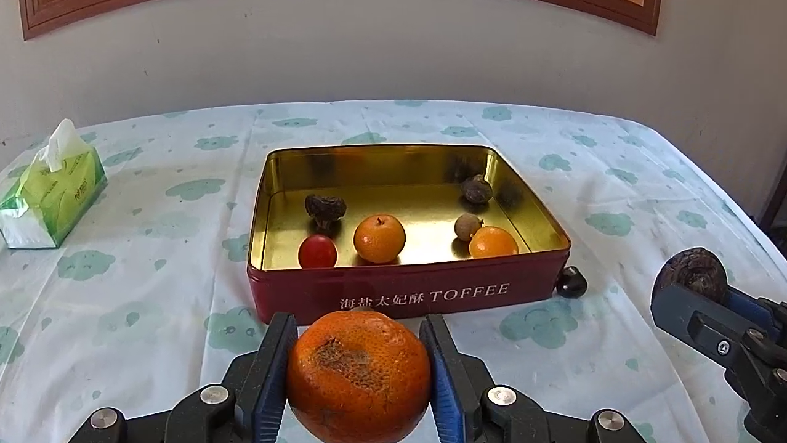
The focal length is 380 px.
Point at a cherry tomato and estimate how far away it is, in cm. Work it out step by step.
Location: (316, 250)
Endpoints: (298, 251), (337, 251)
Size in the image = 337 − 298 = 39 px
True size ≈ 3.0 cm
Distance = focal length × true size ÷ size in the image = 380 × 3.0 ÷ 39 = 29.2 cm
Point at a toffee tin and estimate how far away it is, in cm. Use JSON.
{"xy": [404, 297], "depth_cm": 25.1}
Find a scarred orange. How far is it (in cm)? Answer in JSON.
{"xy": [358, 379], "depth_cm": 8.9}
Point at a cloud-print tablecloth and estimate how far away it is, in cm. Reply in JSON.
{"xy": [48, 300], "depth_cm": 25.3}
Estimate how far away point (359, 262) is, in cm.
31.1
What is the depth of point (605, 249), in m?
0.327
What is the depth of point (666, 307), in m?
0.114
